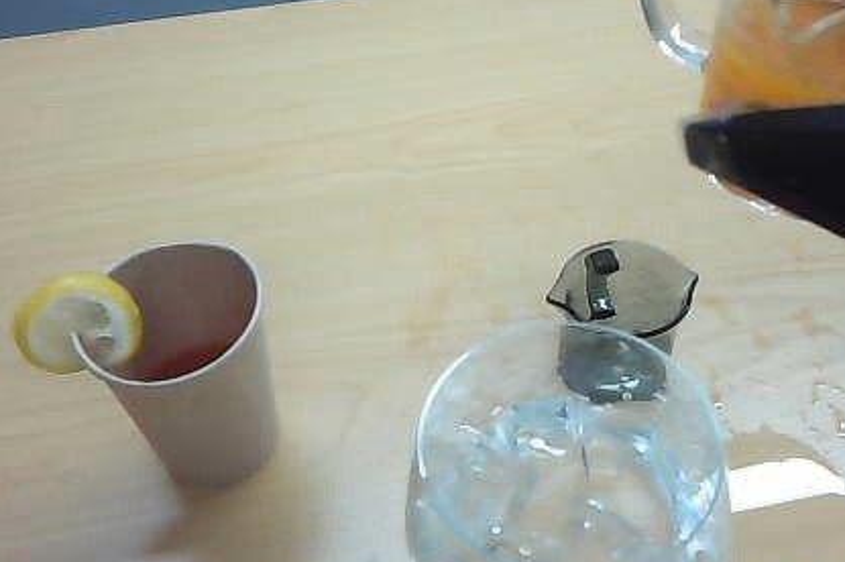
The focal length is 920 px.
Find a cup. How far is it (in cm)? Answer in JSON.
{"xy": [194, 387], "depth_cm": 35.1}
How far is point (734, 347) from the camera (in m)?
0.46
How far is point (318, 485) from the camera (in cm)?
41.7
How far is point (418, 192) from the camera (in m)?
0.56
